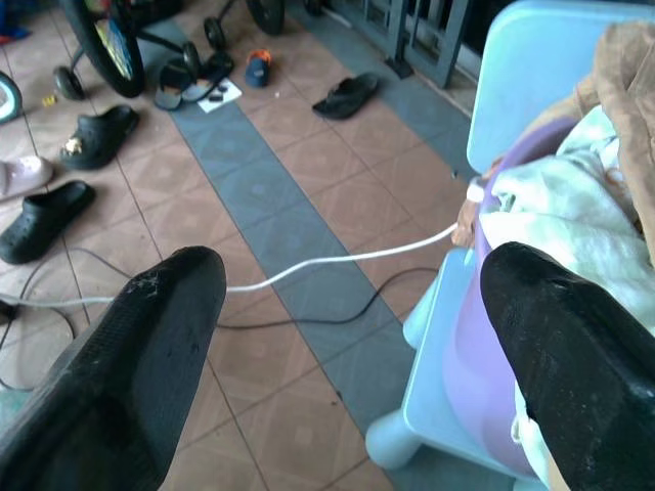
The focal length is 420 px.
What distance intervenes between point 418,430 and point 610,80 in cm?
41.5

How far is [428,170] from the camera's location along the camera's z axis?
3.530 feet

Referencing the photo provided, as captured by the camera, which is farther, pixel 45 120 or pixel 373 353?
pixel 45 120

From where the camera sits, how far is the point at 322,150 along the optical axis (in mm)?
1114

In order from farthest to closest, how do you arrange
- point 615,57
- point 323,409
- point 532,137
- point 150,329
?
1. point 323,409
2. point 532,137
3. point 615,57
4. point 150,329

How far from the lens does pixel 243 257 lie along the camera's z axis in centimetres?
97.1

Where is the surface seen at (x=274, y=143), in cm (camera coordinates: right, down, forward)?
(-15.8, -28.0, 113.2)

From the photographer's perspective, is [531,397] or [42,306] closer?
[531,397]

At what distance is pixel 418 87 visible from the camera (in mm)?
1224

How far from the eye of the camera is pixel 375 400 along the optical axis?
813mm

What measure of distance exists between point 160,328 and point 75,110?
56.66 inches

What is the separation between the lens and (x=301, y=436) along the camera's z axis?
792mm

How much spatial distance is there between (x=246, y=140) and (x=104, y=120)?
1.287 ft

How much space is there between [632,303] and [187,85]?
129.0 centimetres

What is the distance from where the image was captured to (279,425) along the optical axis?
803mm

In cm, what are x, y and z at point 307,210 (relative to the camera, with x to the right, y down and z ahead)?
(-6.2, -8.8, 102.6)

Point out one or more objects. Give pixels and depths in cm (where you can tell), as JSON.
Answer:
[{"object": "light blue plastic chair", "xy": [532, 61], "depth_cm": 38.2}, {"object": "purple basket", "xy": [466, 349]}, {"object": "white hose", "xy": [344, 258], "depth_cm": 95.9}]

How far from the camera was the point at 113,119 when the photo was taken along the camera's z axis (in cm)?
114.2
